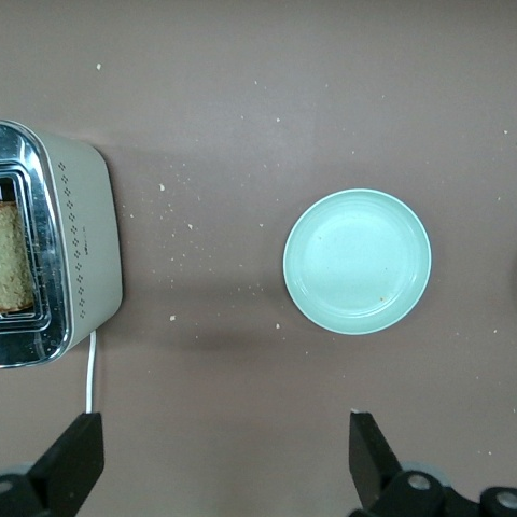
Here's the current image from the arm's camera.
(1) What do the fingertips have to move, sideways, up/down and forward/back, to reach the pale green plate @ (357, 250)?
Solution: 15.1 centimeters right / 4.3 centimeters up / 41.7 centimeters forward
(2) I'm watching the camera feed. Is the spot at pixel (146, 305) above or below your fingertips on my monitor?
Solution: above
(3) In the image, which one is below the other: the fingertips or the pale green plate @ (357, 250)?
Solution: the fingertips
